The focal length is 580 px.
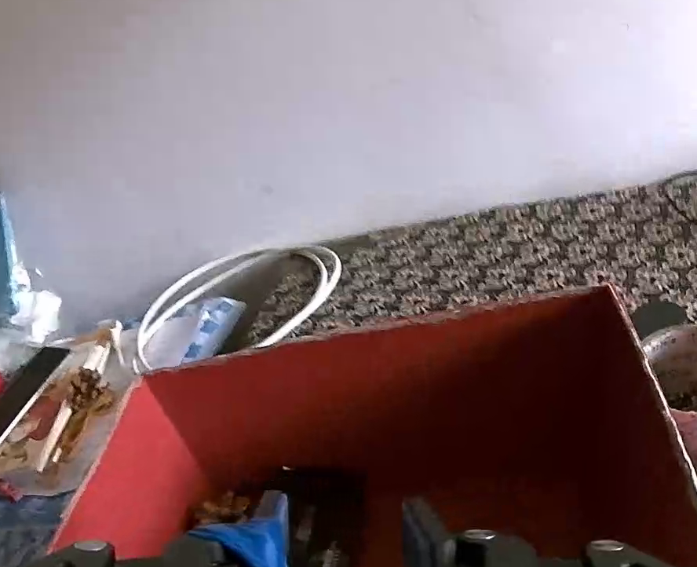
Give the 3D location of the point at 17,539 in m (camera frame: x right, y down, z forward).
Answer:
(-0.329, 0.241, 0.470)

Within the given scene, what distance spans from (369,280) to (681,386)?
0.356m

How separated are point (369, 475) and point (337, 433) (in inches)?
1.67

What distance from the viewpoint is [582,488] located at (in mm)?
323

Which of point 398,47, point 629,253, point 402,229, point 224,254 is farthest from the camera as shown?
point 224,254

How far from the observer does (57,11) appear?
2.092ft

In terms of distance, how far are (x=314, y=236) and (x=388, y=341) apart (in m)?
0.448

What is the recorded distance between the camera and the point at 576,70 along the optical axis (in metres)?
0.589

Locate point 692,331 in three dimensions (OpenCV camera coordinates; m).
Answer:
(0.226, 0.025, 0.338)

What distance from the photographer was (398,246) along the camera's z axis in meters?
0.680

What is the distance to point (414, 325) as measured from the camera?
0.318 m

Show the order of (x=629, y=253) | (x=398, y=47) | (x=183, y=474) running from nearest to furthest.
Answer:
(x=183, y=474)
(x=629, y=253)
(x=398, y=47)

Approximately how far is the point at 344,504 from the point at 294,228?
1.505ft

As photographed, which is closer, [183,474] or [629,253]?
[183,474]

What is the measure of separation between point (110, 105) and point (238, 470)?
534mm

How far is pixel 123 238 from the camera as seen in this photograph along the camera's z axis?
31.66 inches

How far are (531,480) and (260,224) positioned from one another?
517 millimetres

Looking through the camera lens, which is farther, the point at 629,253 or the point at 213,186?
the point at 213,186

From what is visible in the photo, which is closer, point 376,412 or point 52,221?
point 376,412

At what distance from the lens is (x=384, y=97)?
65.0 centimetres

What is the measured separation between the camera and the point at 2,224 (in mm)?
751

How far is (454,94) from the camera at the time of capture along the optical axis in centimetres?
63.4

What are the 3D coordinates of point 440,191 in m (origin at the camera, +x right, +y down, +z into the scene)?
(0.110, -0.112, 0.696)
